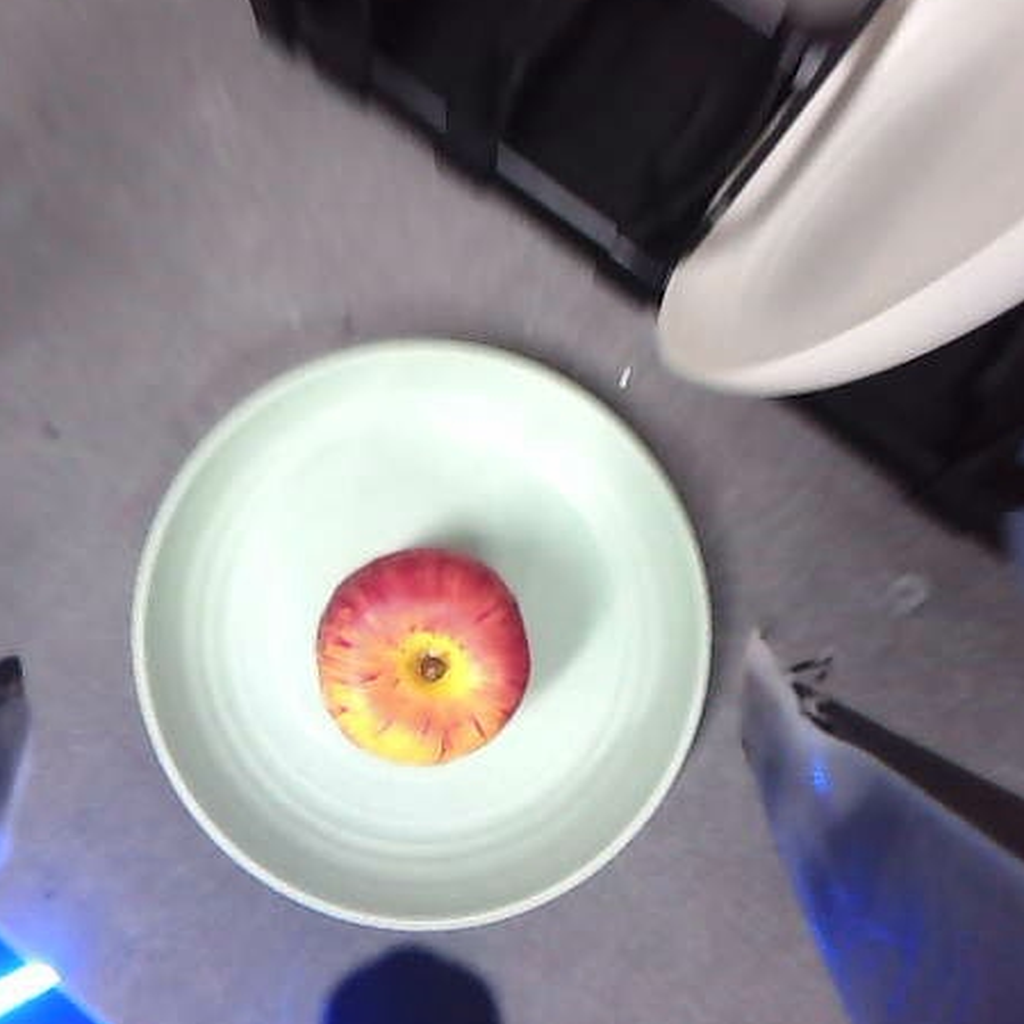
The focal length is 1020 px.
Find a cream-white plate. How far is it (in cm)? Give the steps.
Position in the image: (390, 447)
Edges: (420, 342), (420, 927)
Apparent size = 927 − 342 = 585 px
Actual size ≈ 20.1 cm
Depth = focal length × actual size ÷ apparent size = 1020 × 20.1 ÷ 585 = 35.0 cm
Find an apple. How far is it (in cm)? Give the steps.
Position in the image: (419, 631)
Edges: (423, 549), (423, 763)
Apparent size = 763 − 549 = 214 px
Actual size ≈ 6.6 cm
Depth = focal length × actual size ÷ apparent size = 1020 × 6.6 ÷ 214 = 31.5 cm
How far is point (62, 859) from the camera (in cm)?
37.2
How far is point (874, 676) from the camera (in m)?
0.371
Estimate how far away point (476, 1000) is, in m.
0.362
